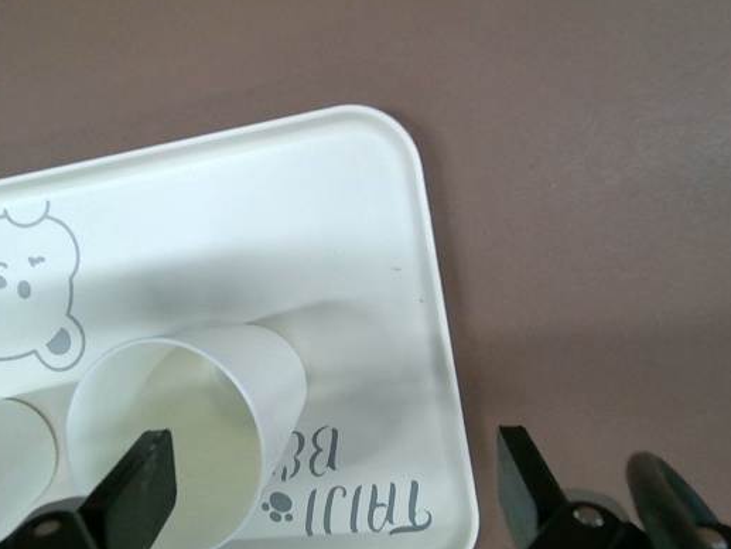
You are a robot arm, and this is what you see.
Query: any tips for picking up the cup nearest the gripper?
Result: Grip it gently by the sides and keep it level, since it looks like there may be liquid inside.
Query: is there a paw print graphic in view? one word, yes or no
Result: Yes
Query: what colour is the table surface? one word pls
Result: Brown
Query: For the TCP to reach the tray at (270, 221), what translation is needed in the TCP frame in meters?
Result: left: 0.037, up: 0.055, forward: 0.110
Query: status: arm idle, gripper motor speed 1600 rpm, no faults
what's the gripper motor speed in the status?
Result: The gripper motor speed is 1600 rpm.
